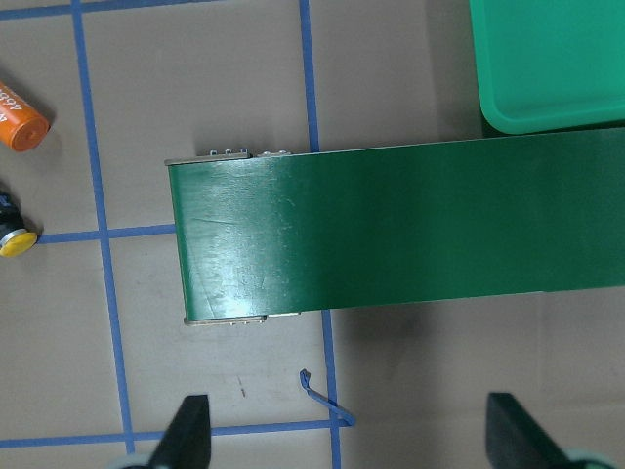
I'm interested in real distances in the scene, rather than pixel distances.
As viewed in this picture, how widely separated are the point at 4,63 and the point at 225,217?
1.003 ft

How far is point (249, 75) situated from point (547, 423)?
516 millimetres

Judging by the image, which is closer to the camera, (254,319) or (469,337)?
(254,319)

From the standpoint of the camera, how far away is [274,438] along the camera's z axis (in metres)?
0.523

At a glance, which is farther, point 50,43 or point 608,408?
point 608,408

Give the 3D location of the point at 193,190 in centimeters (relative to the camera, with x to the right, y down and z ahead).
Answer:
(-11.4, -4.1, 42.0)

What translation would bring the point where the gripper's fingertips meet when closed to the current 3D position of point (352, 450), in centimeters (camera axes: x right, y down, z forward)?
(2.9, 19.4, 36.5)

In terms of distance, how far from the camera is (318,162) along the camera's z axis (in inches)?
16.34

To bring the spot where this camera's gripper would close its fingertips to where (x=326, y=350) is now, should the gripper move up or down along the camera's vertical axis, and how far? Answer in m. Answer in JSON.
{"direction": "down", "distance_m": 0.073}

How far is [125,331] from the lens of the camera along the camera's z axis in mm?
512

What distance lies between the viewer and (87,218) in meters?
0.498

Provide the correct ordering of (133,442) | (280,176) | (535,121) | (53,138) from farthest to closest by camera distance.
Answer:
(133,442)
(53,138)
(535,121)
(280,176)

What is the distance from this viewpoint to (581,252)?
42.3cm

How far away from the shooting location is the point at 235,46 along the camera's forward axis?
0.477m

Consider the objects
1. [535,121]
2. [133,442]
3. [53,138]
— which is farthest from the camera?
[133,442]

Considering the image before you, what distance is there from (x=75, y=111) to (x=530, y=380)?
587 mm

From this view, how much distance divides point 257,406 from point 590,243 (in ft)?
1.275

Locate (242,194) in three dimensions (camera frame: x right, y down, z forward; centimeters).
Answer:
(-6.9, -3.6, 41.9)

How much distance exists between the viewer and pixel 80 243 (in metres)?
0.501

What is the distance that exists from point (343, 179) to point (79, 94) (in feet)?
0.996

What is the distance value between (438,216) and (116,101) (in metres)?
0.357

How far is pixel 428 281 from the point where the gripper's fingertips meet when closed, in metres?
0.282

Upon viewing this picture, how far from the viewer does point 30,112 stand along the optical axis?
45.4 centimetres

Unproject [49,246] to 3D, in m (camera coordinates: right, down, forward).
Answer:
(-0.298, 0.014, 0.502)

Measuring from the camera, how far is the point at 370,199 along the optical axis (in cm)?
41.8

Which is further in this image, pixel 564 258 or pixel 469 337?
pixel 469 337

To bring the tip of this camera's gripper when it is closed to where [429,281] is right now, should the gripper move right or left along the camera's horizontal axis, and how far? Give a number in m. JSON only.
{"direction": "right", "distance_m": 0.094}
